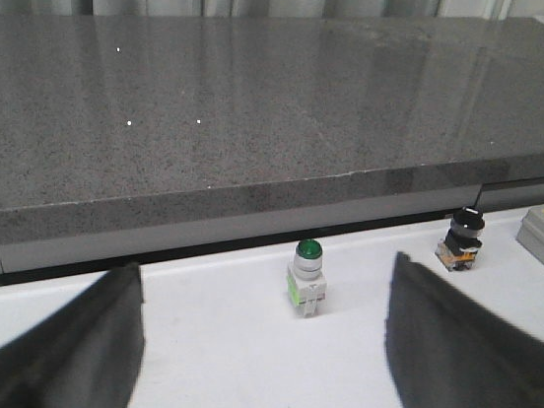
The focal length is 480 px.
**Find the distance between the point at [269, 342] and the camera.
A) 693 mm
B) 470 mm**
B

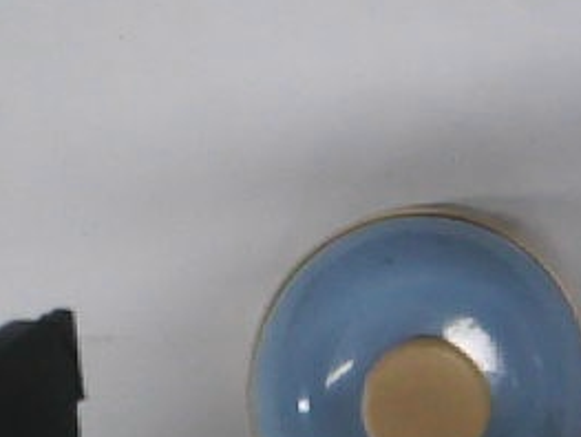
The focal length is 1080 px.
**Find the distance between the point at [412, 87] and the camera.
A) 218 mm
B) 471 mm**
A

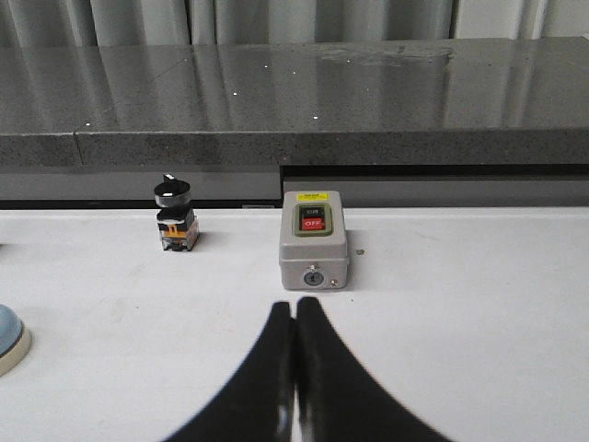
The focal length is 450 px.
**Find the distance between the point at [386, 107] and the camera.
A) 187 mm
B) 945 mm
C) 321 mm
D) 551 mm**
D

